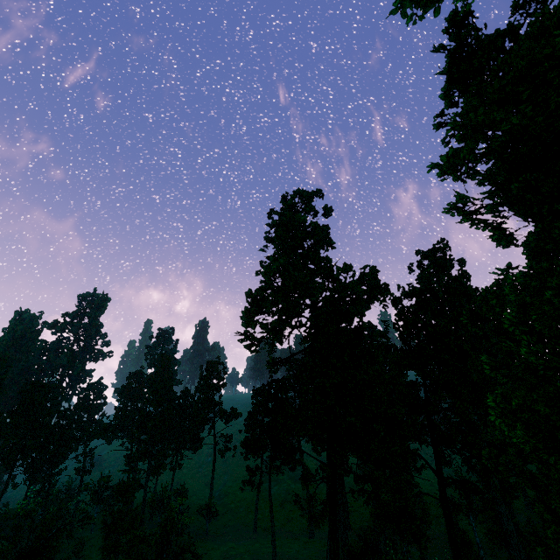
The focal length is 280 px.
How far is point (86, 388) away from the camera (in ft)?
224

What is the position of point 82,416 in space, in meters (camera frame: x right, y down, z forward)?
(-45.58, 31.43, 64.69)

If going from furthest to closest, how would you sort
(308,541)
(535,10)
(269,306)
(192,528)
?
(192,528)
(308,541)
(269,306)
(535,10)

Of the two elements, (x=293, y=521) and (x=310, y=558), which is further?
(x=293, y=521)

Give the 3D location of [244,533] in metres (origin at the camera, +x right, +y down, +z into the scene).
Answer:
(-6.21, 44.36, 49.03)

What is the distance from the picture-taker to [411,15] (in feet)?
30.7

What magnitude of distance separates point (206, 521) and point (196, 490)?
17.3 m

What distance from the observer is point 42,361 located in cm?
7788

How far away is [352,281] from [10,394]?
96848 mm

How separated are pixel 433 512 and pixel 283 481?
3141 centimetres

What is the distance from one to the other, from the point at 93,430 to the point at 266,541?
4249 centimetres

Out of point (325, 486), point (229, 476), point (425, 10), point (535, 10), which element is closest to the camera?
point (425, 10)

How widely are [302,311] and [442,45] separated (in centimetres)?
2865

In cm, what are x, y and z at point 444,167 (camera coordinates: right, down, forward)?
(619, -422, 1051)

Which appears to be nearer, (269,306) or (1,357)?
(269,306)

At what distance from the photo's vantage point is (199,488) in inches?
2729

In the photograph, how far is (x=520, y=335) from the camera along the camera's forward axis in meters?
7.43

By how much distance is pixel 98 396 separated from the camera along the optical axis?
69.1 meters

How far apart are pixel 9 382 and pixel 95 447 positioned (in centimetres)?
3266

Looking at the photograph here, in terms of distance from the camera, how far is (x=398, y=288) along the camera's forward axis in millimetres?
29047

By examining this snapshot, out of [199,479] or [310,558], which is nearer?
[310,558]

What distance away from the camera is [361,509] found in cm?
5628

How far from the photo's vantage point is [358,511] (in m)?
55.9
